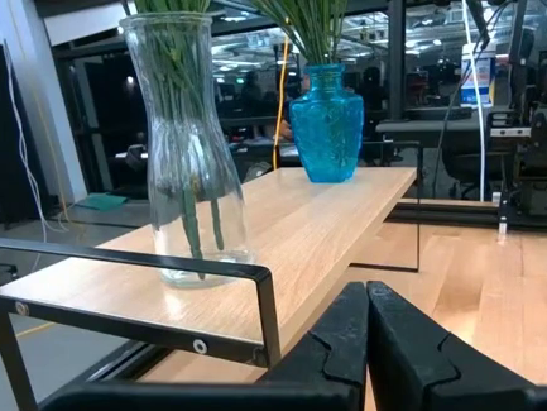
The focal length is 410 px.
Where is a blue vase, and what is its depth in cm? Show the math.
Location: (327, 111)
Opposite edges: (292, 126), (362, 121)
Span in pixels = √((362 - 292)² + (126 - 121)²) = 70 px
True span ≈ 8.2 cm
Distance = focal length · true span / span in pixels = 410 · 8.2 / 70 = 48.0 cm
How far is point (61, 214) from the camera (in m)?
4.061
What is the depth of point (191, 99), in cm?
21.4
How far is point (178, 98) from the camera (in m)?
0.211
